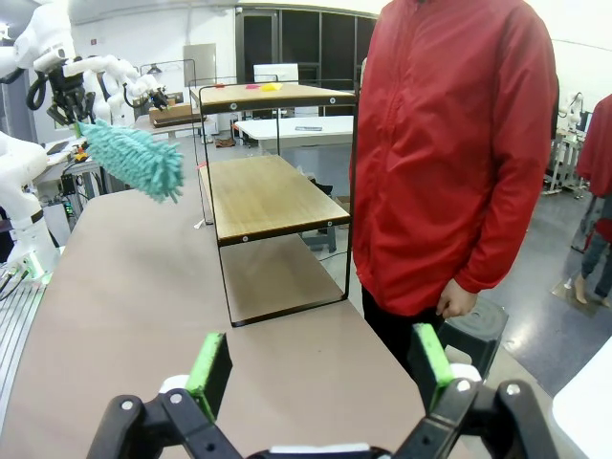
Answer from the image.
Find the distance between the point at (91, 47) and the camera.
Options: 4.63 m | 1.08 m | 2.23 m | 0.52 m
4.63 m
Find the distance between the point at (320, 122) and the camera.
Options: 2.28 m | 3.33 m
2.28 m
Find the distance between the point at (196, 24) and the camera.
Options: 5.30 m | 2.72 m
5.30 m
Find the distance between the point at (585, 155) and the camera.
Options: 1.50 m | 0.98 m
1.50 m
